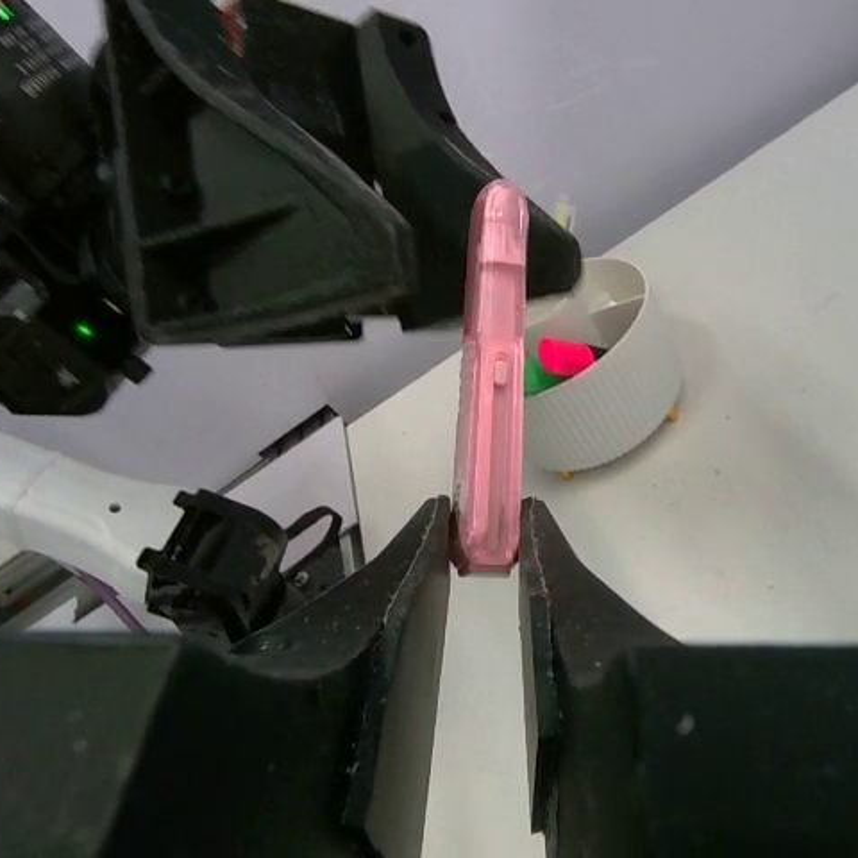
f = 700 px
### What's the pink highlighter seen at [490, 419]'s width? I need it in m.
Around 0.013 meters.

### What would the pink highlighter seen at [490, 419] measure tip to tip? I need it in m.
Around 0.084 meters.

### When you look at this picture and think about how far things are from the camera, which would you say is nearer, the green highlighter seen at [538, 379] or the pink highlighter seen at [490, 419]?
The pink highlighter.

